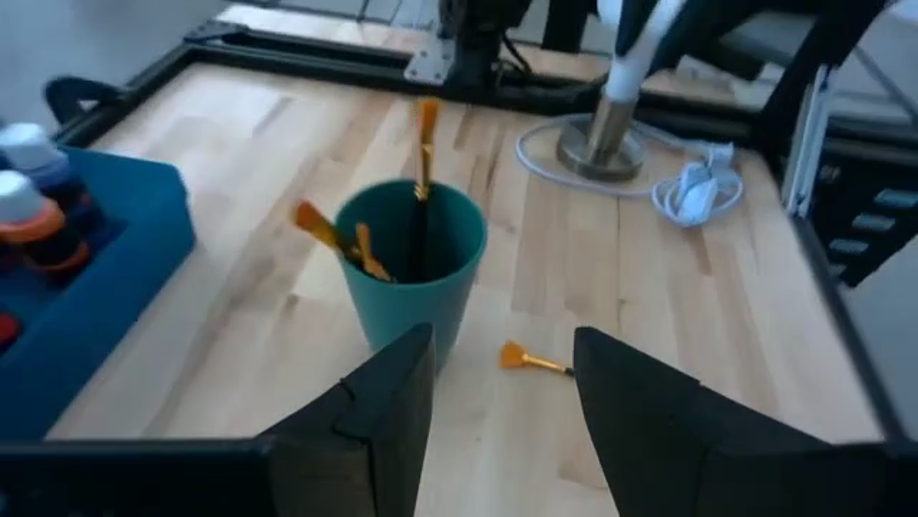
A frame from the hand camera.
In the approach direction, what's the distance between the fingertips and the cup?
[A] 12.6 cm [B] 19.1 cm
[A]

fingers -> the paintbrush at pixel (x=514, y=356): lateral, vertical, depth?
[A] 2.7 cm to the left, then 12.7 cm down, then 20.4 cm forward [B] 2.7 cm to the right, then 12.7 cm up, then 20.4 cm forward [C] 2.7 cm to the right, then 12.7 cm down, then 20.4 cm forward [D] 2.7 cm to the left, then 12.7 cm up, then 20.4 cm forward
[C]

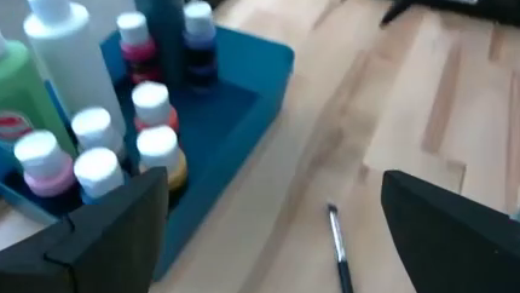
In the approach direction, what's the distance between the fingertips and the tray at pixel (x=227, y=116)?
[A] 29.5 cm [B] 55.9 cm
[A]

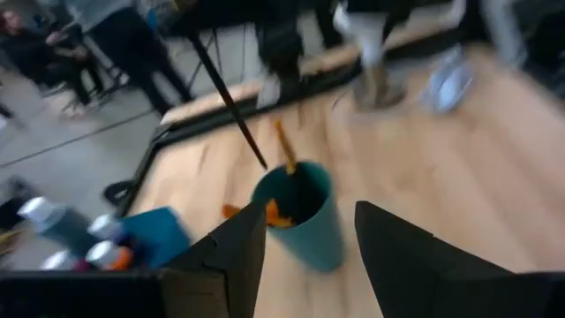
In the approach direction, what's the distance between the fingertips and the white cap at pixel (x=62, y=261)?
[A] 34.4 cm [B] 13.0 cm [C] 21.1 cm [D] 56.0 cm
[C]

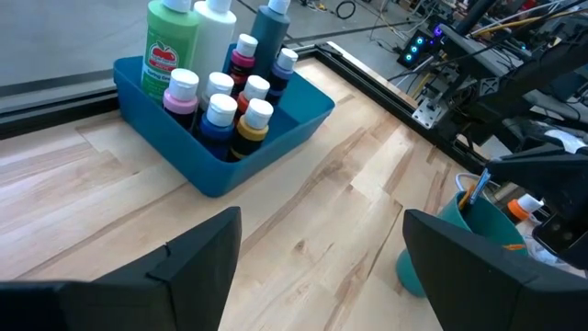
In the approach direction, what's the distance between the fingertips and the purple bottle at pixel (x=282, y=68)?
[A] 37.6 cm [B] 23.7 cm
[A]

